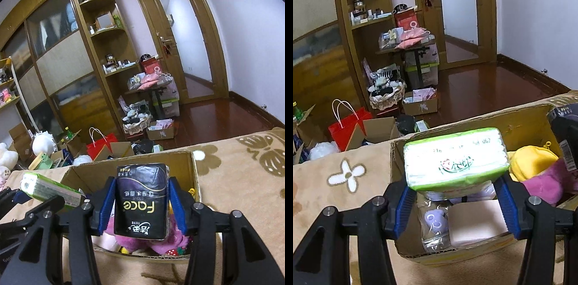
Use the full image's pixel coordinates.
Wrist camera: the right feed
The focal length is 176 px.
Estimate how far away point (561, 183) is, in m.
0.158
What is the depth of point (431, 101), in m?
1.181
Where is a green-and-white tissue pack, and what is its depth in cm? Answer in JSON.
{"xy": [456, 161], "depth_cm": 8.4}
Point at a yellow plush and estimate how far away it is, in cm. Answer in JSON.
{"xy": [533, 161], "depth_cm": 23.0}
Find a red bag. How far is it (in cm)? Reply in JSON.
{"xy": [348, 127], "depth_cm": 69.3}
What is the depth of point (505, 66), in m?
2.002
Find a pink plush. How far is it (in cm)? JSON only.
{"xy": [552, 181], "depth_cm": 16.0}
